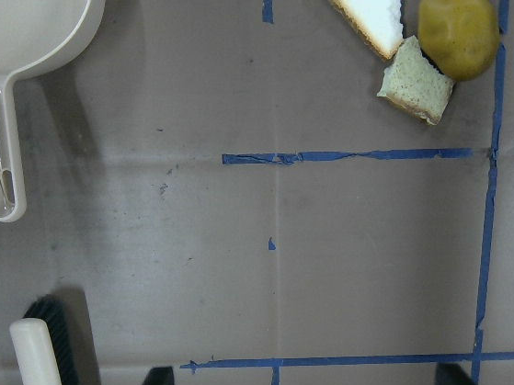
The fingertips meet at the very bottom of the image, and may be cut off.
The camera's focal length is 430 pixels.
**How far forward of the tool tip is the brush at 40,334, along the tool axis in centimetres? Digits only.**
26.7

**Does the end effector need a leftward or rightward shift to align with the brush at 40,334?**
left

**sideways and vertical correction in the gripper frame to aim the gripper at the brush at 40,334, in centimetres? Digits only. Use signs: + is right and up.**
-24.7, -8.9

